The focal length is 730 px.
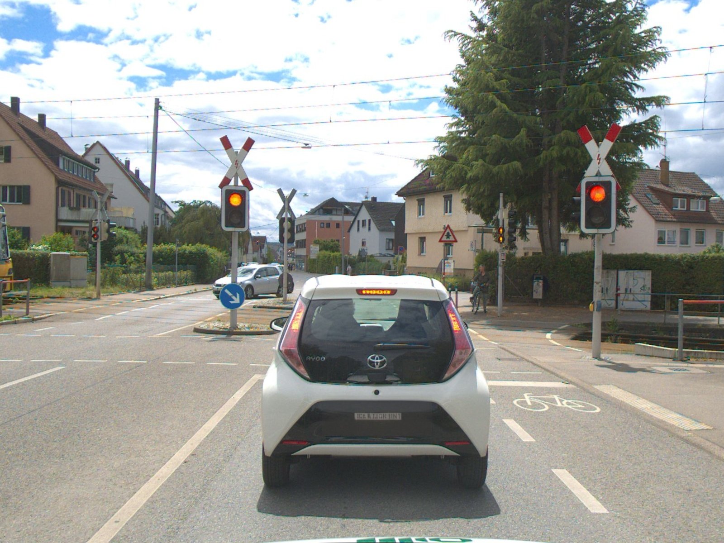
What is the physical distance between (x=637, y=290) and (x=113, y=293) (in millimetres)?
22629

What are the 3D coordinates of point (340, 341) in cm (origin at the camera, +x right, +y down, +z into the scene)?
(-15, 45, 499)

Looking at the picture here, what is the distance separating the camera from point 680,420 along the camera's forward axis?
25.1ft

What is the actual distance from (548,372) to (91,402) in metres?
7.09

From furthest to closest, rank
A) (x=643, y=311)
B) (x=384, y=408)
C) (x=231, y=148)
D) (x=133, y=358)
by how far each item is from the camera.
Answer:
(x=643, y=311), (x=231, y=148), (x=133, y=358), (x=384, y=408)

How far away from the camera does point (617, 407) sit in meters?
8.53

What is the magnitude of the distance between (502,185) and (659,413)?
62.0 feet

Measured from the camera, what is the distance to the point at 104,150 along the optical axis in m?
79.8

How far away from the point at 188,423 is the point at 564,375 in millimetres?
6225

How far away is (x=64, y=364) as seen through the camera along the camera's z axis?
1149 cm

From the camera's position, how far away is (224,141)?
17.2m

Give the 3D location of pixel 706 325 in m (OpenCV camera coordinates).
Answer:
(10.48, 1.55, 22.03)

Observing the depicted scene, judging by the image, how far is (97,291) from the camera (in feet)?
109

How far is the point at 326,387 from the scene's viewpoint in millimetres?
4933

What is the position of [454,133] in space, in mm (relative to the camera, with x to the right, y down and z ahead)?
(3646, -5151, 28522)

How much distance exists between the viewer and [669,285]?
26.0 metres

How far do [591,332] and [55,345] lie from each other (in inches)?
578

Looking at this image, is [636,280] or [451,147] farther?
[451,147]

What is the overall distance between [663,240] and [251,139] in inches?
1980

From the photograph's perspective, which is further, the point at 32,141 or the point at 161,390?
the point at 32,141

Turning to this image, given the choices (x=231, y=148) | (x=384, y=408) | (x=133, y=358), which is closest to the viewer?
(x=384, y=408)

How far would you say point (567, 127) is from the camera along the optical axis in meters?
26.0

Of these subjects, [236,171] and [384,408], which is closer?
[384,408]
